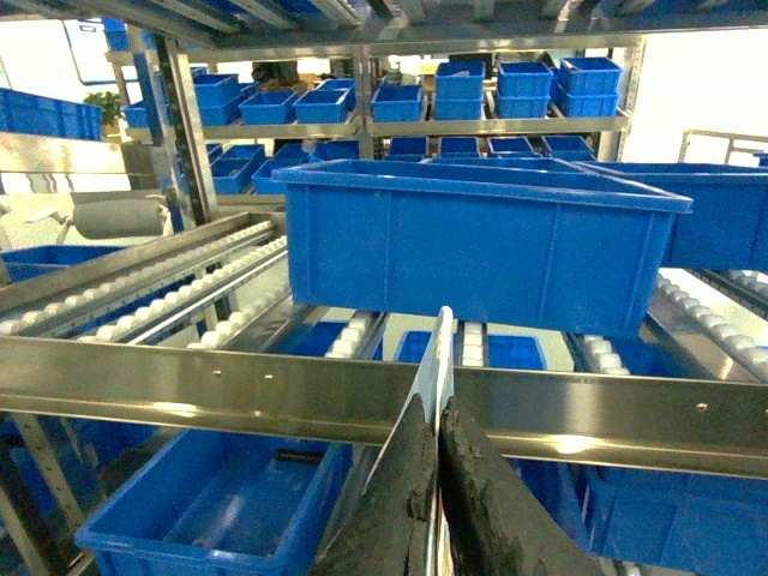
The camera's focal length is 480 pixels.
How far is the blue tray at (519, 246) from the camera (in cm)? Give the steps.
Actual size: about 44.4 cm
Edge pixels: (288, 222), (660, 261)
Size in pixels = sqrt((660 - 288)^2 + (261 - 222)^2) = 374 px
Distance = focal length * actual size / size in pixels = 480 * 44.4 / 374 = 57.0 cm
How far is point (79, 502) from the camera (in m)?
1.001
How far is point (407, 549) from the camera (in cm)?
6.1
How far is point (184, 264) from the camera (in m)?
1.057
